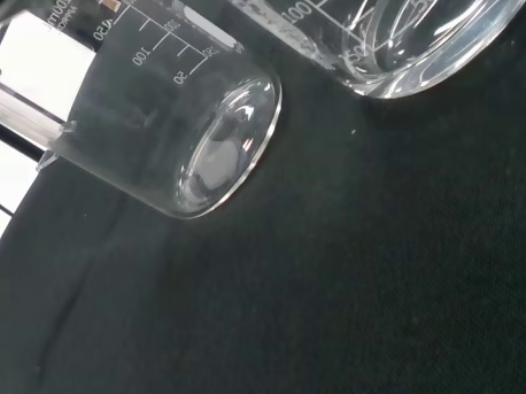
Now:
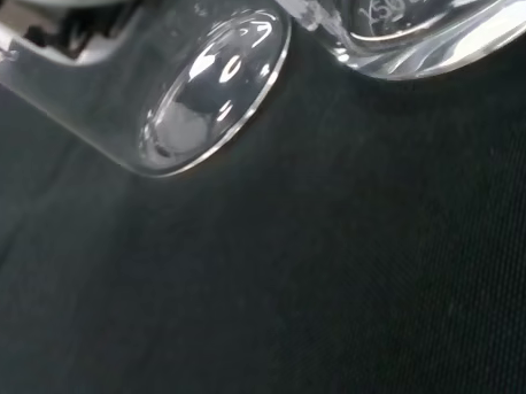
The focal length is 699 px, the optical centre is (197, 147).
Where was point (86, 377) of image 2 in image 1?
[140, 378]
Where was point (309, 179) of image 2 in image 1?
[286, 219]
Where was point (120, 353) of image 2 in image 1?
[162, 358]
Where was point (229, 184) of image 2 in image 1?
[235, 225]
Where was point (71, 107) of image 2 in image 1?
[118, 171]
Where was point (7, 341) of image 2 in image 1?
[84, 358]
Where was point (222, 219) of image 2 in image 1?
[230, 253]
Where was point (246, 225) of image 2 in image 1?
[245, 256]
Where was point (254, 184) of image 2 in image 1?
[252, 224]
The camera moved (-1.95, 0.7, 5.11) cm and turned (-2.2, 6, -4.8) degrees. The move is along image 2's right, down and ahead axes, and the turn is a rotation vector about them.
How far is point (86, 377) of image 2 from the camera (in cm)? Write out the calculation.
Same point in image 1: (140, 378)
Lens distortion: small
Without the rotation = (140, 378) rotated by (2.2, -6, 4.8) degrees = (48, 343)
Disparity in x = 48 − 86 = -38 px
Pixels from centre = 48 − 197 = -149 px
Depth = (focal length × move right − pixels from centre × move ahead) ÷ disparity = (699 × (-1.95) − (-149) × 5.11) ÷ (-38) = (-1363.05 − (-761.39)) ÷ (-38) = -601.66 ÷ (-38) = 15.8 cm
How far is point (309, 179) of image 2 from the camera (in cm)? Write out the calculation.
Same point in image 1: (286, 219)
Lens distortion: small
Without the rotation = (286, 219) rotated by (2.2, -6, 4.8) degrees = (207, 196)
Disparity in x = 207 − 309 = -102 px
Pixels from centre = 207 − 197 = 10 px
Depth = (focal length × move right − pixels from centre × move ahead) ÷ disparity = (699 × (-1.95) − 10 × 5.11) ÷ (-102) = (-1363.05 − 51.1) ÷ (-102) = -1414.15 ÷ (-102) = 13.9 cm
